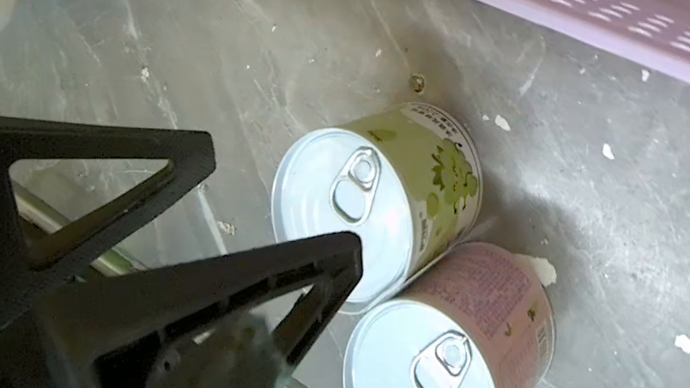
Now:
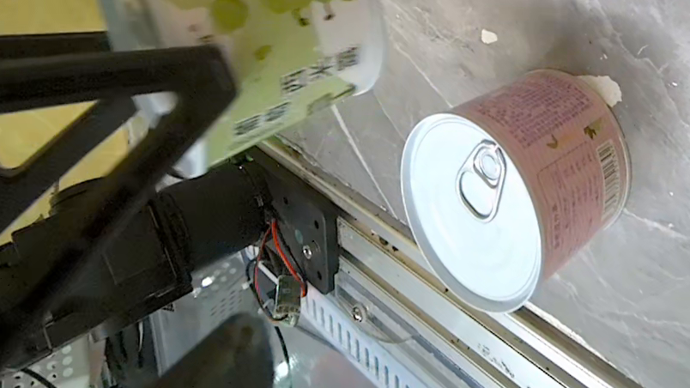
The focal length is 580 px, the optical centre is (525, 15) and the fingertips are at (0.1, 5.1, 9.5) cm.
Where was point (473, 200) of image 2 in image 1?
[427, 386]
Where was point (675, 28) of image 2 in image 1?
[614, 231]
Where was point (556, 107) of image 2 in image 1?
[506, 291]
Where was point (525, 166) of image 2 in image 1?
[490, 358]
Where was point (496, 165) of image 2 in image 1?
[460, 354]
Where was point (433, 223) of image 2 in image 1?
out of view
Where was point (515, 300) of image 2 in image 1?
out of view
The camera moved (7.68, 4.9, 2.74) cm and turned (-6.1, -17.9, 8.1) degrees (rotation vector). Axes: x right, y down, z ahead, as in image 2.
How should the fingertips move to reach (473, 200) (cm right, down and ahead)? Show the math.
In image 1: (427, 386)
Lens distortion: small
Without the rotation = (427, 386) rotated by (6.1, 17.9, -8.1) degrees = (656, 304)
Shift in x = 656 - 473 = 183 px
Pixels from centre = 656 - 525 = 131 px
Depth = (focal length * move right - pixels from centre * move ahead) / shift = (580 * 7.68 - 131 * 2.74) / 183 = (4454.4 - 358.94) / 183 = 4095.46 / 183 = 22.4 cm
Right of the camera ≈ -2.0 cm
Down from the camera ≈ 6.7 cm
From the fingertips = (right, down, depth) - fingertips = (-2.0, 6.7, 22.4) - (0.1, 5.1, 9.5) = (-2.1, 1.6, 12.9) cm
Is that point where the fingertips would close? no
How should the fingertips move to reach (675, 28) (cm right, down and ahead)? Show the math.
In image 1: (614, 231)
Lens distortion: small
Without the rotation = (614, 231) rotated by (6.1, 17.9, -8.1) degrees = (838, 154)
Shift in x = 838 - 675 = 163 px
Pixels from centre = 838 - 525 = 313 px
Depth = (focal length * move right - pixels from centre * move ahead) / shift = (580 * 7.68 - 313 * 2.74) / 163 = (4454.4 - 857.62) / 163 = 3596.78 / 163 = 22.1 cm
Right of the camera = (x - centre x) * depth / focal length = (675 - 525) * 22.1 / 580 = 5.7 cm
Down from the camera = (y - centre y) * depth / focal length = (28 - 15) * 22.1 / 580 = 0.5 cm
From the fingertips = (right, down, depth) - fingertips = (5.7, 0.5, 22.1) - (0.1, 5.1, 9.5) = (5.6, -4.6, 12.6) cm
Is that point where the fingertips would close? no
